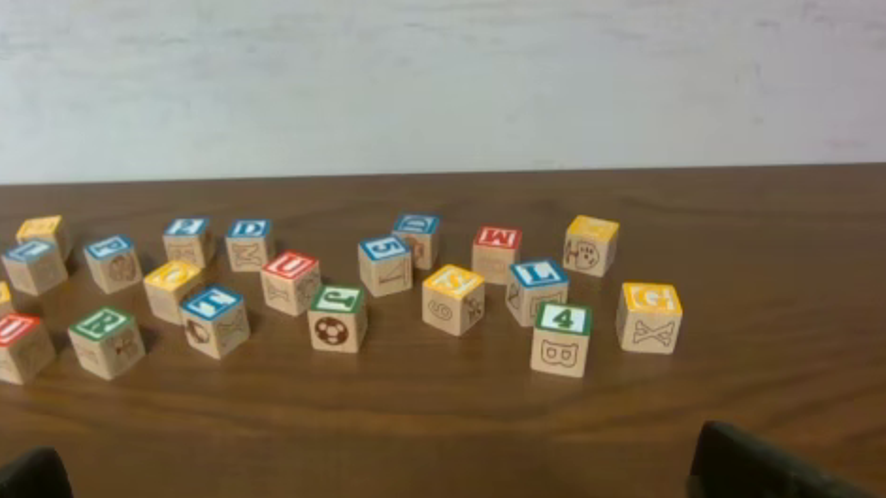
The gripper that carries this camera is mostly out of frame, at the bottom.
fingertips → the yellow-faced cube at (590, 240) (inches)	15
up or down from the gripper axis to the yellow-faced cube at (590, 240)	down
